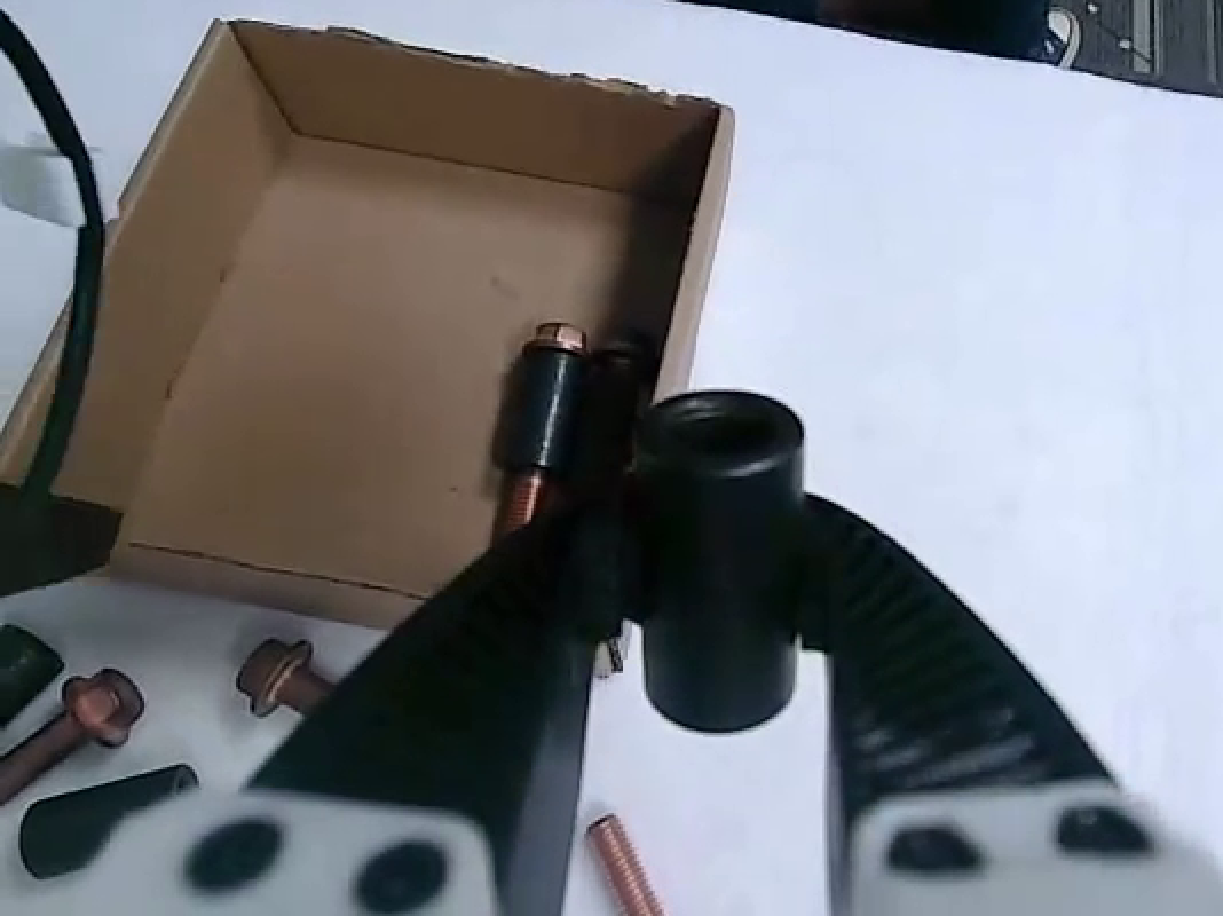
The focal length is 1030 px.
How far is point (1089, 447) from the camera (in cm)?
31.1
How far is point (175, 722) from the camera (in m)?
0.262
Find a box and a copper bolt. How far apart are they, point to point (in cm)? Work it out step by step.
Box: at (358, 216), depth: about 33.5 cm
Copper bolt: at (104, 704), depth: about 25.2 cm
Gap across the image: about 13.5 cm
Depth gap = 33.5 - 25.2 = 8.3 cm
Distance = sqrt(gap across the image^2 + depth gap^2) = sqrt(13.5^2 + 8.3^2) = 15.8 cm
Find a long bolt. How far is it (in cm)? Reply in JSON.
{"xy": [278, 676], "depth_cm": 25.5}
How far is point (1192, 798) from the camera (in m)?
0.269
